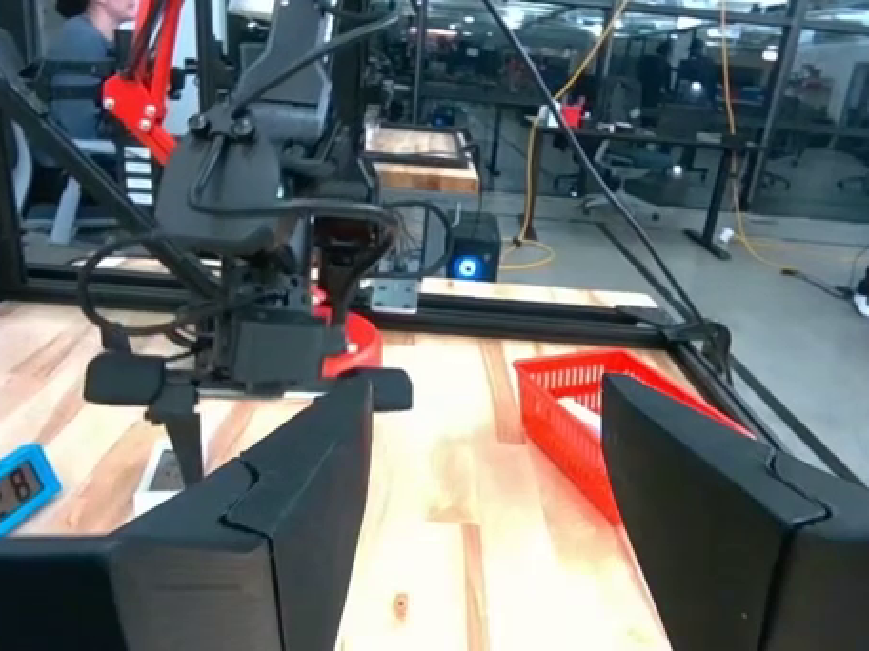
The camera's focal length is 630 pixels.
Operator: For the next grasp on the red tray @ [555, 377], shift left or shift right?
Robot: right
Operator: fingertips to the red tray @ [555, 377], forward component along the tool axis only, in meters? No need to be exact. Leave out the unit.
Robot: 0.36
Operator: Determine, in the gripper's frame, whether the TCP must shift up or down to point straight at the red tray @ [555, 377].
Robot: down
